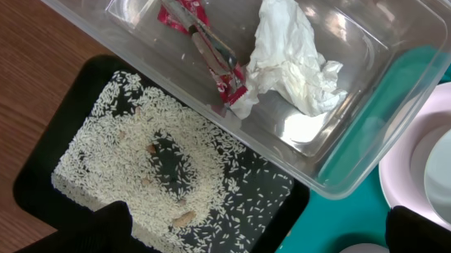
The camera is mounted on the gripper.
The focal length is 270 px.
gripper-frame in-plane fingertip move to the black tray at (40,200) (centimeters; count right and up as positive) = [-25.8, -14.7]
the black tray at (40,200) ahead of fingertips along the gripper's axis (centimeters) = 16.7
